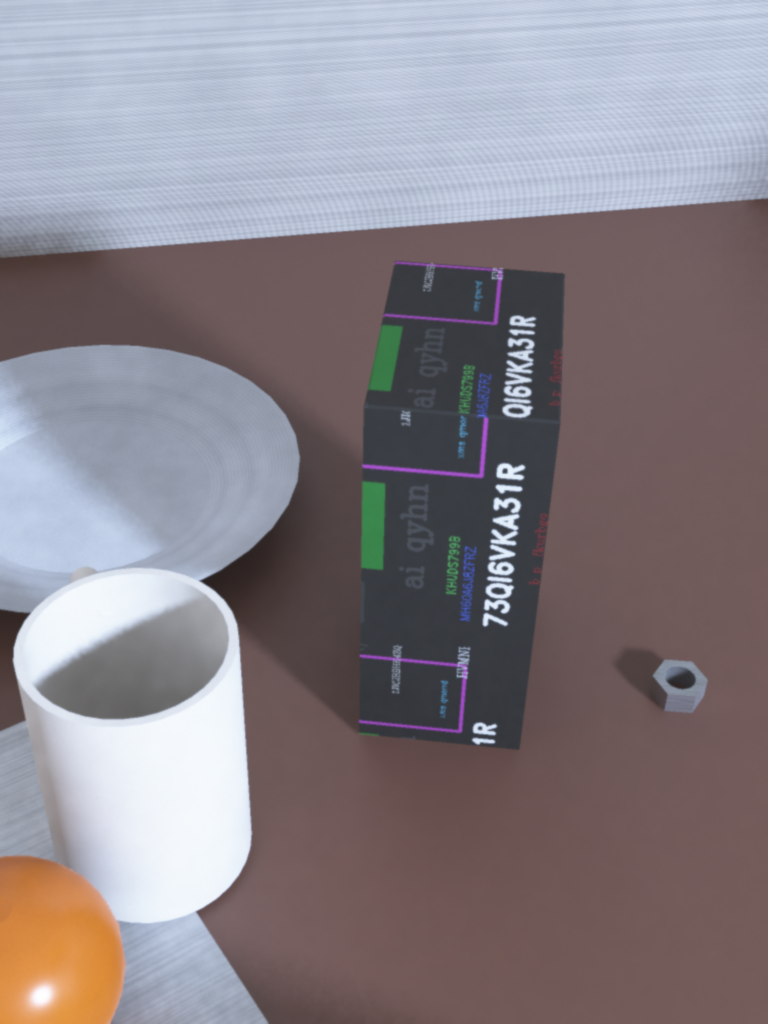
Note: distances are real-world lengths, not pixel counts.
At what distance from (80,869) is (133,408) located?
0.958 ft

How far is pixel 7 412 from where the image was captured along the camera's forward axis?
27.57 inches

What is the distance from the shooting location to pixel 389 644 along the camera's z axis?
52.3 centimetres

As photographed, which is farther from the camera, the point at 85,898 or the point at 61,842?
the point at 61,842

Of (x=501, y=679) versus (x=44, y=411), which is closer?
(x=501, y=679)

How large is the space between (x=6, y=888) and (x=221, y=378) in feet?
1.123

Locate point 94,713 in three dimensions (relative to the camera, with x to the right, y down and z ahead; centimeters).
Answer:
(-10.4, 7.3, 50.7)

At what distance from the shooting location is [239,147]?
2.692ft

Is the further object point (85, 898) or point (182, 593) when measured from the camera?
point (182, 593)

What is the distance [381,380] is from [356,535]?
0.193 metres

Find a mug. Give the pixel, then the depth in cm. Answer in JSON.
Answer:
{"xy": [149, 773], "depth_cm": 43.7}

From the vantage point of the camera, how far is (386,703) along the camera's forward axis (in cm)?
54.4

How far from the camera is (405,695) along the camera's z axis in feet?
1.771

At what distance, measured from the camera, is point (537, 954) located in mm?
484

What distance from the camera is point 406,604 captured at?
0.509m

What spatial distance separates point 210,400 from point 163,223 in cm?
18.5

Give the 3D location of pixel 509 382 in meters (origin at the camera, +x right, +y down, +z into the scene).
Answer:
(0.042, -0.043, 0.466)

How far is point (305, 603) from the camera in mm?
615
